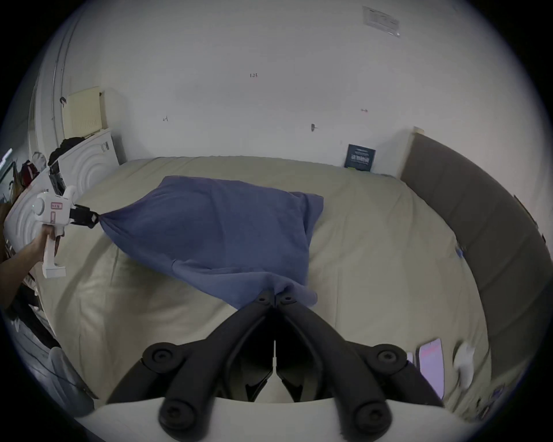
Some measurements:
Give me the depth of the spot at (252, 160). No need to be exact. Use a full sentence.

The camera sees the spot at (252, 160) at a depth of 81 centimetres.

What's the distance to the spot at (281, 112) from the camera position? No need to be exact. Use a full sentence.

The spot at (281, 112) lies at roughly 77 centimetres from the camera.

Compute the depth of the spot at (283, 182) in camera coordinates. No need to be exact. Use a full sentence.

From where the picture was taken, the spot at (283, 182) is about 61 centimetres away.

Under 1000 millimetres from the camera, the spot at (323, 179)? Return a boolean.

true

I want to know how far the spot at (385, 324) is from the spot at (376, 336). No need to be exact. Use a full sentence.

The direct distance between the spot at (385, 324) and the spot at (376, 336) works out to 3 centimetres.

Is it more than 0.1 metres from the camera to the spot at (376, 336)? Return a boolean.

true

